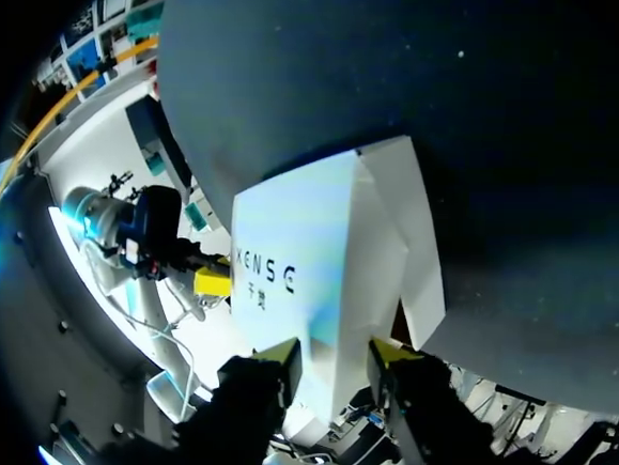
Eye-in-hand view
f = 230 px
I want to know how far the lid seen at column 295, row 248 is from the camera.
about 12.1 centimetres
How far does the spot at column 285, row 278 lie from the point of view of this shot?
about 12.7 centimetres
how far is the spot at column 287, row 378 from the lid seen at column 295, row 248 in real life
about 6.7 centimetres
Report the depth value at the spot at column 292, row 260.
about 12.2 centimetres
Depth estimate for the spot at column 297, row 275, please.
about 11.7 centimetres
